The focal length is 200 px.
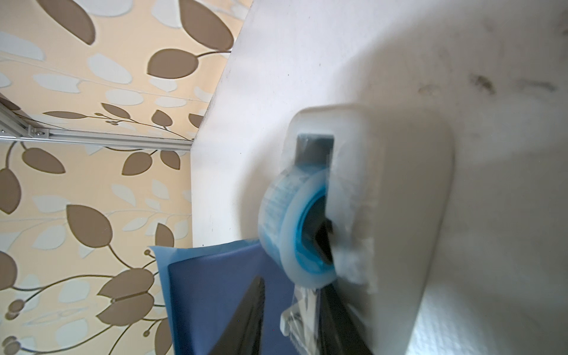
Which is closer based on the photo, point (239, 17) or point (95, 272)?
point (239, 17)

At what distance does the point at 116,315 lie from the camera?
24.08 inches

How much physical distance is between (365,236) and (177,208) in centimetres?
82.2

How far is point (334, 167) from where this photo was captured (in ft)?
0.225

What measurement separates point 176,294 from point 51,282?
741 mm

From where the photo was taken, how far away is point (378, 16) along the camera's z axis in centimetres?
11.1

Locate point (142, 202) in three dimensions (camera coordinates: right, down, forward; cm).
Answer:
(-51.0, 9.4, 69.7)

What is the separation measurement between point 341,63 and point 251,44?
173 millimetres

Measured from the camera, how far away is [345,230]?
67 mm

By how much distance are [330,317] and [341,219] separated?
0.033 m

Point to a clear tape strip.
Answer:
(296, 313)

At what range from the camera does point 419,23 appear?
0.309 feet

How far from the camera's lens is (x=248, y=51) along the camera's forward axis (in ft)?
0.871

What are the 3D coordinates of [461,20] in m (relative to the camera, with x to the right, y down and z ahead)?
(0.071, -0.059, 0.081)

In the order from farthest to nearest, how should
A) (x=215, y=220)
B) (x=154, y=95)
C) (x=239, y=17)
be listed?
(x=154, y=95) → (x=215, y=220) → (x=239, y=17)

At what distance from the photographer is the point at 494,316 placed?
7.4cm

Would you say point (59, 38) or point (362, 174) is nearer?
point (362, 174)

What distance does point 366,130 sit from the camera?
0.199 ft
